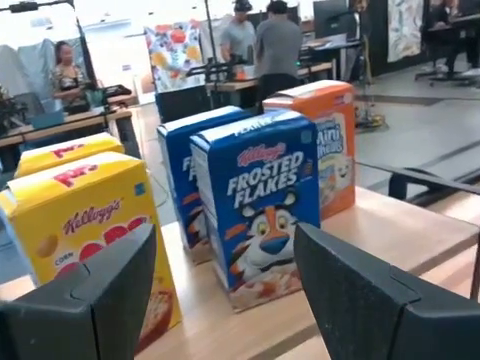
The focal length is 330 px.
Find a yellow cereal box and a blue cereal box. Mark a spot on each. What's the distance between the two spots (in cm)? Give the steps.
Yellow cereal box: pixel (43, 158), depth ≈ 22.3 cm
Blue cereal box: pixel (256, 153), depth ≈ 19.3 cm
Offset across the image ≈ 14.2 cm
Depth offset = 22.3 - 19.3 = 3.0 cm
Total distance = sqrt(offset across the image^2 + depth offset^2) = sqrt(14.2^2 + 3.0^2) = 14.5 cm
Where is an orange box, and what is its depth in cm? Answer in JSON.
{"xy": [321, 99], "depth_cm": 28.0}
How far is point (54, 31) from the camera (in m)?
3.455
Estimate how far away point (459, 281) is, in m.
0.404
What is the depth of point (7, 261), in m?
2.448
